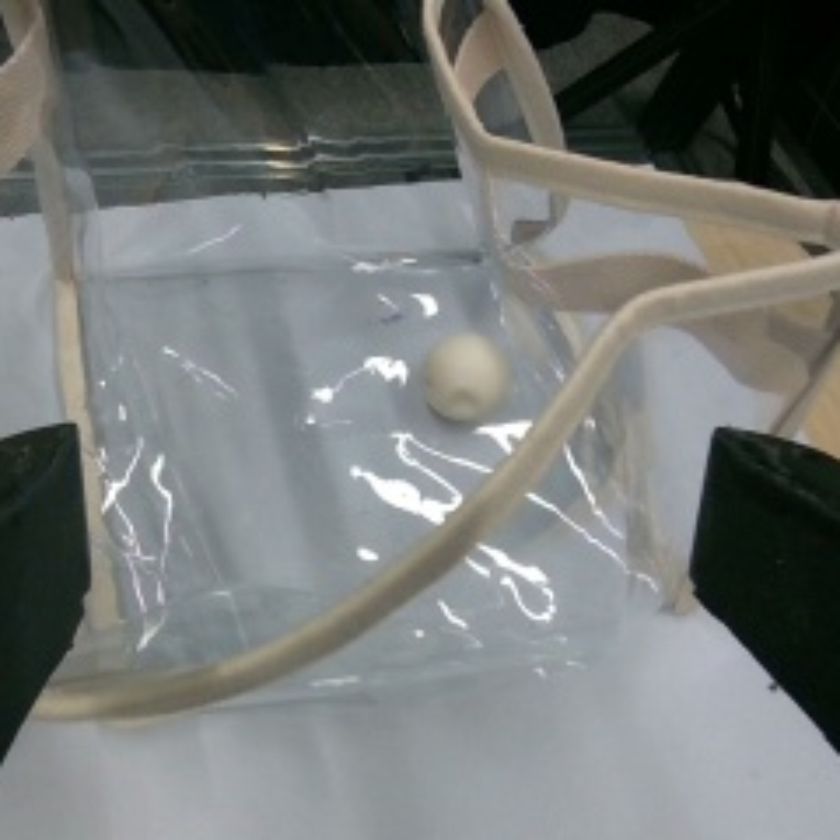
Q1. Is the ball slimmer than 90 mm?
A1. yes

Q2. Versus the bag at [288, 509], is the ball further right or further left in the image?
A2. right

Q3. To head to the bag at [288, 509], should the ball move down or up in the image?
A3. down

